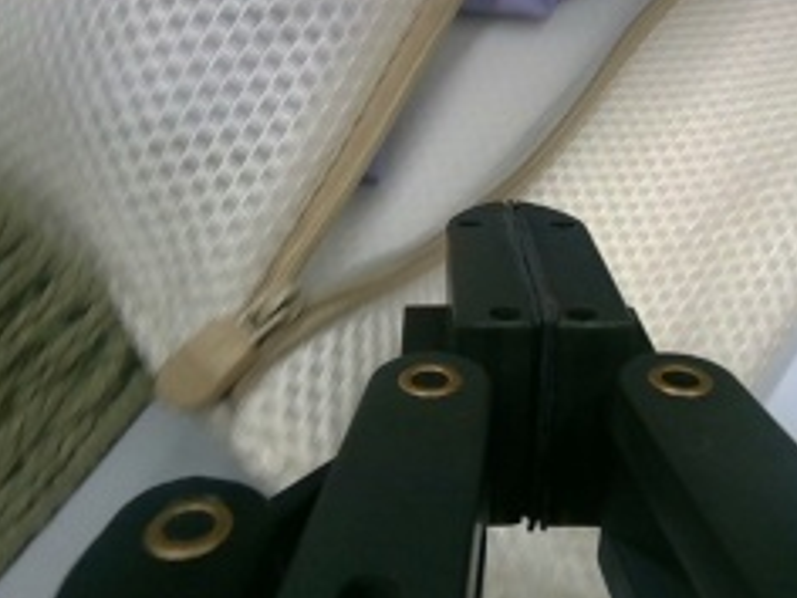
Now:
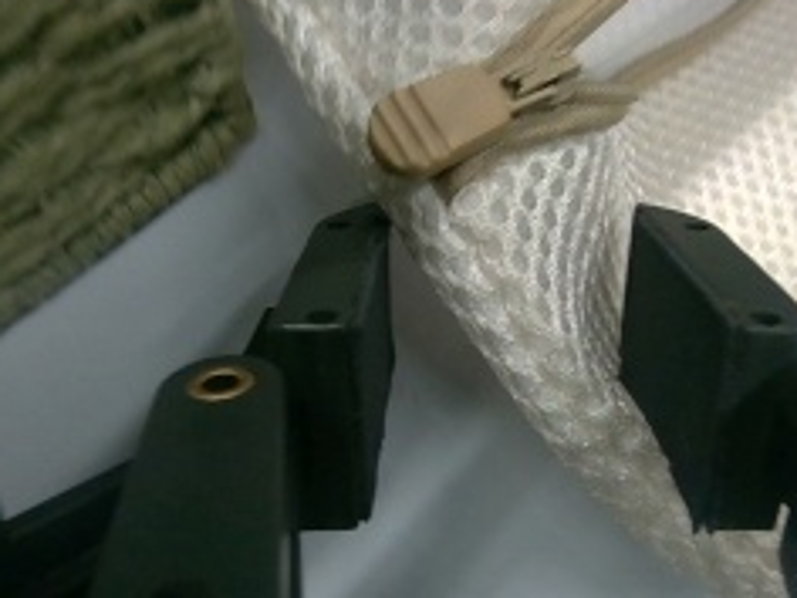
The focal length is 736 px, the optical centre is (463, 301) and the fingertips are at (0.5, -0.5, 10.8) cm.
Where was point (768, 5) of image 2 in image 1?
[577, 132]
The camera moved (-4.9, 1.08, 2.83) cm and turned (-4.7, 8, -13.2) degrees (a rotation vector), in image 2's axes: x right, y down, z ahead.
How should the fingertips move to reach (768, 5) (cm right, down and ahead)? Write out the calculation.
Same point in image 1: (577, 132)
Lens distortion: small
Without the rotation = (577, 132) rotated by (4.7, -8, 13.2) degrees = (518, 90)
Disparity in x = 518 − 768 = -250 px
Pixels from centre = 518 − 463 = 55 px
Depth = (focal length × move right − pixels from centre × move ahead) / disparity = (736 × (-4.9) − 55 × 2.83) / (-250) = (-3606.4 − 155.65) / (-250) = -3762.05 / (-250) = 15.0 cm
Right of the camera = (x − centre x) × depth / focal length = (768 − 463) × 15.0 / 736 = 6.2 cm
Down from the camera = (y − centre y) × depth / focal length = (5 − 301) × 15.0 / 736 = -6.0 cm
Offset = (right, down, depth) − fingertips = (6.2, -6.0, 15.0) − (0.5, -0.5, 10.8) = (5.7, -5.5, 4.2) cm
Between the fingers? no
